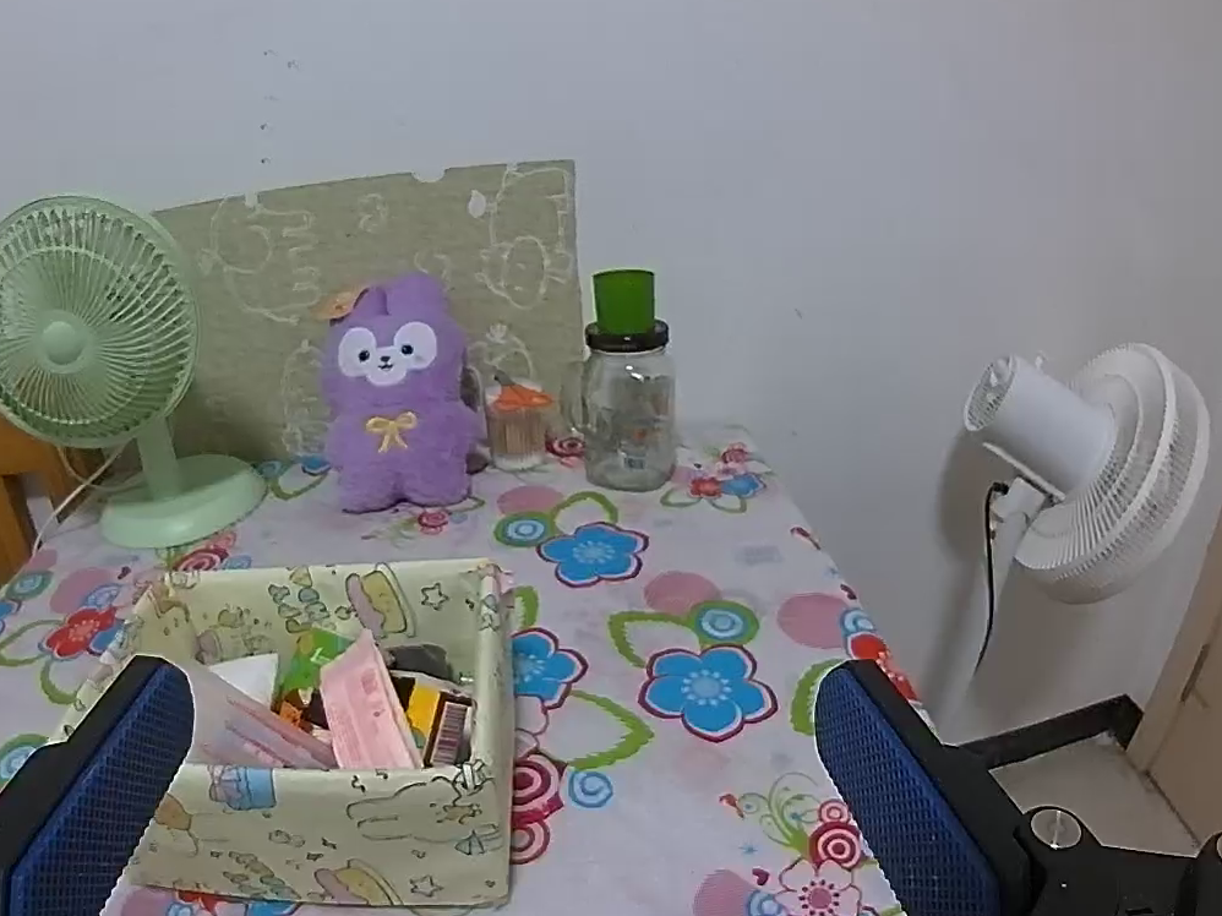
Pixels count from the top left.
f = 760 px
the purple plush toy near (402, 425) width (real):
118mm
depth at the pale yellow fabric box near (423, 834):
268mm
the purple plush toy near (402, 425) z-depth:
647mm
